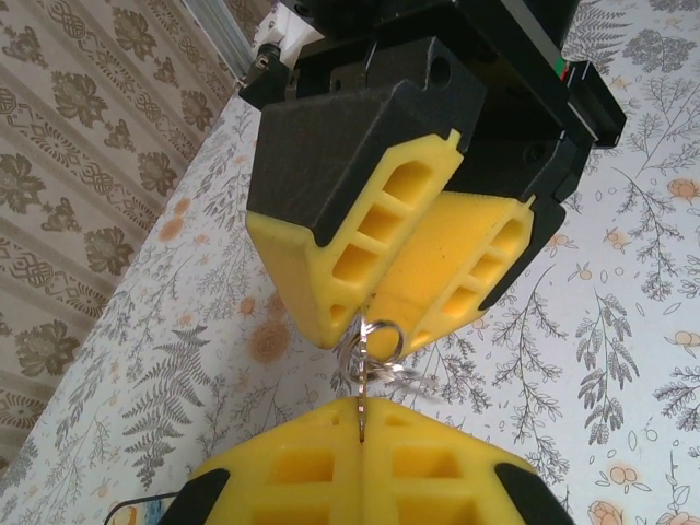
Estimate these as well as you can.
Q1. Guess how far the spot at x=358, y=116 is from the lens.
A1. Approx. 0.087 meters.

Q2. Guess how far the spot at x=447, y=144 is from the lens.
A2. Approx. 0.092 meters.

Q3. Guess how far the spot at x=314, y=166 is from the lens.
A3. Approx. 0.094 meters.

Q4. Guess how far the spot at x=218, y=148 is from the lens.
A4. Approx. 0.651 meters.

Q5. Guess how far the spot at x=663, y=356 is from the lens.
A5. Approx. 0.276 meters.

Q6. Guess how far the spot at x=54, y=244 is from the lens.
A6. Approx. 0.508 meters.

